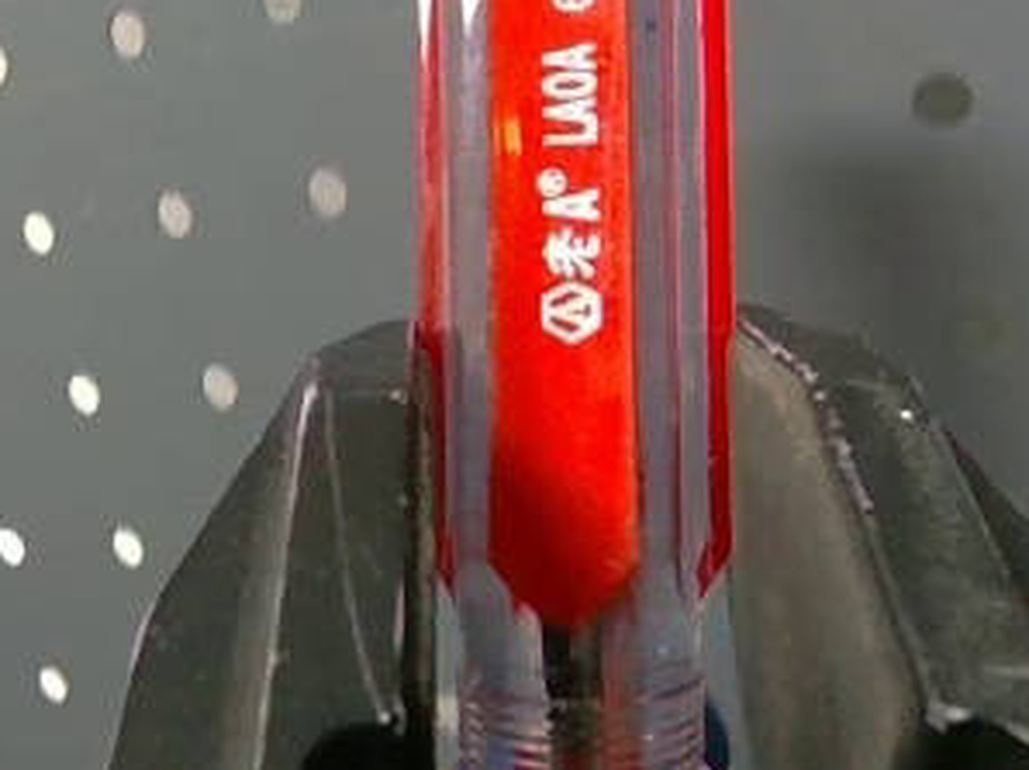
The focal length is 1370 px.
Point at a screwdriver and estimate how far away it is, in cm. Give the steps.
Location: (578, 298)
Edge pixels: (420, 370), (723, 364)
Size in the image = √((723 - 420)² + (370 - 364)²) = 303 px
Actual size ≈ 2.1 cm
Depth = focal length · actual size / size in the image = 1370 · 2.1 / 303 = 9.5 cm
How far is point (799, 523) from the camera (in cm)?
8.3
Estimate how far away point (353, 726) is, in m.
0.063
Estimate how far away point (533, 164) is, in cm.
9.1
